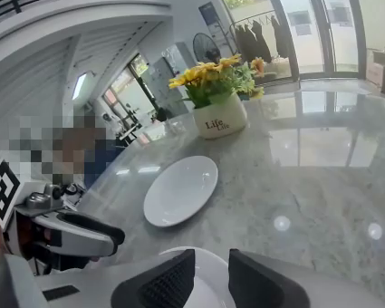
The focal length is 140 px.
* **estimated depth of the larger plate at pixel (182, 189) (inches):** 9.3
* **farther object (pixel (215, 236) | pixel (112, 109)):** pixel (112, 109)
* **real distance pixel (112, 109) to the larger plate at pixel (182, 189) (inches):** 247.0
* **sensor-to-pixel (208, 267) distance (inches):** 4.1
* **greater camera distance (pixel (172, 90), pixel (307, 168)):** pixel (172, 90)
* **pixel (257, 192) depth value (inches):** 6.1
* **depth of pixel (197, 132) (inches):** 16.4
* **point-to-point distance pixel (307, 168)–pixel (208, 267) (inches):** 6.9
